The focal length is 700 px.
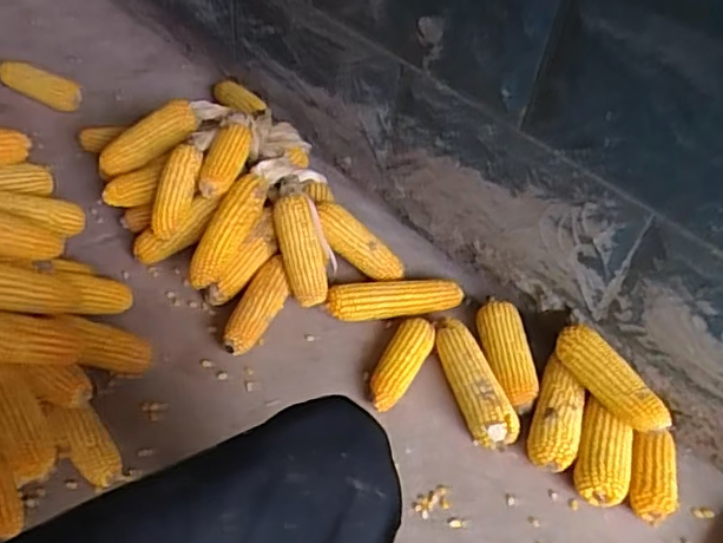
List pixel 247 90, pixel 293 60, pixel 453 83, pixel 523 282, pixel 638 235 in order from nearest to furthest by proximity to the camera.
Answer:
pixel 638 235, pixel 453 83, pixel 523 282, pixel 293 60, pixel 247 90

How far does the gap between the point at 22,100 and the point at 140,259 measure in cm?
50.8

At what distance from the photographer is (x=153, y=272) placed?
112.2 centimetres

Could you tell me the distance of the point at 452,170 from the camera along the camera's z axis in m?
1.047

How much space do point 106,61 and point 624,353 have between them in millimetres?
1251

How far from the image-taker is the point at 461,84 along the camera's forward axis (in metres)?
0.943

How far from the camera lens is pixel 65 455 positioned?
0.867 metres

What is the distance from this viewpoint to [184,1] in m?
1.402

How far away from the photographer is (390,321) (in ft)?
3.536

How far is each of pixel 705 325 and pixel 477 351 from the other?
0.960 feet

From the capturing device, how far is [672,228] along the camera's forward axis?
0.817 metres

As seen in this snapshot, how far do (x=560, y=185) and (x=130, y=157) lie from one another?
675 mm

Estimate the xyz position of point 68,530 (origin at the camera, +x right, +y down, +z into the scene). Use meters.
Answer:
(-0.165, 0.146, 0.389)

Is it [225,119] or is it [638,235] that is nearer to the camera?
[638,235]

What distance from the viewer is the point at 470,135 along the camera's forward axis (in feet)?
3.212

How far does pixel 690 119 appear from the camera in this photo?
0.738m

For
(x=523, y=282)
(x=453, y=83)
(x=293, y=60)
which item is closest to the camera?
(x=453, y=83)

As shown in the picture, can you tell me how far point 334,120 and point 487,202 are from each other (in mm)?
343

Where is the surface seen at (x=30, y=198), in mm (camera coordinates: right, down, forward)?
(-442, -97, 918)

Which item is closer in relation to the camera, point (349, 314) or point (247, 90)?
point (349, 314)

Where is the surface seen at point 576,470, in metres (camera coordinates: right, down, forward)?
(0.272, 0.253, 0.911)

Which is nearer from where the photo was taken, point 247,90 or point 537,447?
point 537,447

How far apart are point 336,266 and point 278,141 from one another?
0.249 m
